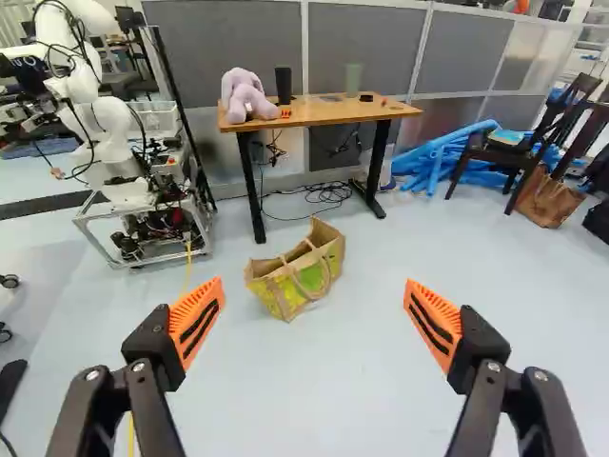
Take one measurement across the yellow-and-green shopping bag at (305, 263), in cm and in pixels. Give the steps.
True size ≈ 46.6 cm
Edge pixels: (259, 298), (343, 236)
Size in the image = √((343 - 259)² + (298 - 236)²) = 104 px
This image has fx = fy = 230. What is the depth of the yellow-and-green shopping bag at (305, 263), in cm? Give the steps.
Distance = focal length · true size / size in the image = 230 · 46.6 / 104 = 103.1 cm
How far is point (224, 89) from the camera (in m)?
1.012
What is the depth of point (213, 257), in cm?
135.2
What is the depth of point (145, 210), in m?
1.048
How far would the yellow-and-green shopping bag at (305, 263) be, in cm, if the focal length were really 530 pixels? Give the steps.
Distance = focal length · true size / size in the image = 530 · 46.6 / 104 = 237.5 cm
